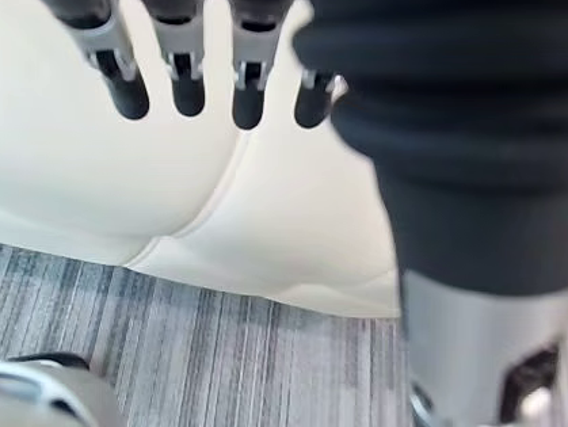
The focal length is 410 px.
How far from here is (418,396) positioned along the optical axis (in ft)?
0.241

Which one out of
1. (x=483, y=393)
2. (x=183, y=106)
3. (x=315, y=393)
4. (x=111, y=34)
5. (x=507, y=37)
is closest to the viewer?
(x=507, y=37)

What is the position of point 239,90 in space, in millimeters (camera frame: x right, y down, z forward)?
(-18, -47, 154)

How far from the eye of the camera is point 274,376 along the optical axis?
67.8 centimetres

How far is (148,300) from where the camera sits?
0.591m

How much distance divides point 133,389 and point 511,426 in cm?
58.1

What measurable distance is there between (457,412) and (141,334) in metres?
0.574

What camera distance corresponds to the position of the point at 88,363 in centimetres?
52.9

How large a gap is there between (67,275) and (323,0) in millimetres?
580

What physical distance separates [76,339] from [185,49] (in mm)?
513

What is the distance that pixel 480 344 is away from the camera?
60mm

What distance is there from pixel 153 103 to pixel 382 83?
220mm

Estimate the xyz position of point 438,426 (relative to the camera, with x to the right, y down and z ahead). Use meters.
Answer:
(0.026, 0.036, 0.073)

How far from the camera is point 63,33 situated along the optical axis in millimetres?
213

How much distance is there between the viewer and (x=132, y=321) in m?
0.571

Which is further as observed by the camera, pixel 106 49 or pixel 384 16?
pixel 106 49

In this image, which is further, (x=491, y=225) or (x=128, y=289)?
(x=128, y=289)

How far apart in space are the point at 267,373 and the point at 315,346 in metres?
0.104

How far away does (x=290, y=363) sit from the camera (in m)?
0.700

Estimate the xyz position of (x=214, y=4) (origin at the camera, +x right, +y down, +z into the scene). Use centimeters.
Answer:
(-4.7, -14.0, 26.8)

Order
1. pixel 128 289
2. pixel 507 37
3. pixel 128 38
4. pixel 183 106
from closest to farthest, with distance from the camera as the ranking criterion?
pixel 507 37, pixel 128 38, pixel 183 106, pixel 128 289

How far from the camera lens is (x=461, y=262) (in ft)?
0.185

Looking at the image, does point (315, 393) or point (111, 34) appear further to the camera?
point (315, 393)
